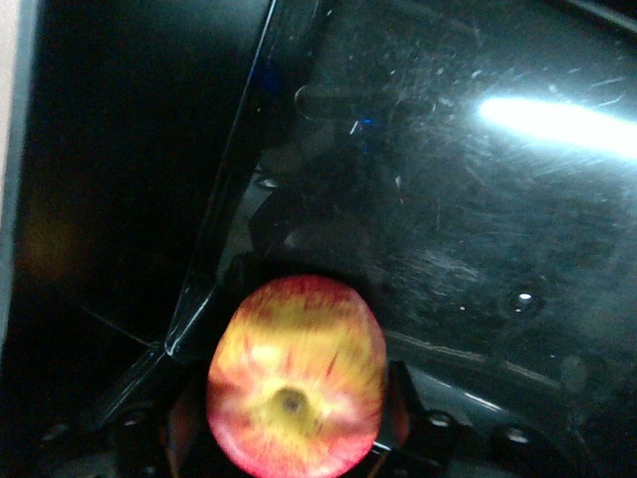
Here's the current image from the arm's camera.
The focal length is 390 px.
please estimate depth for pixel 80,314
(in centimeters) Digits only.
11.6
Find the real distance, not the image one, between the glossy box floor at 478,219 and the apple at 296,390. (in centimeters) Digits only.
10.1
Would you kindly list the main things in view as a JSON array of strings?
["red and yellow apple", "glossy black bin", "dark gripper fingers"]
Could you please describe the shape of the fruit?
The fruit is rounded, with a small dimple at one end.
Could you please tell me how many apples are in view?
There is one apple in view.
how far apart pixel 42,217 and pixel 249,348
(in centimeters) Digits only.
7.1
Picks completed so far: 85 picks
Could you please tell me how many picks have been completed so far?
85 picks
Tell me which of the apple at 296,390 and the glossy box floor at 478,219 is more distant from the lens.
glossy box floor
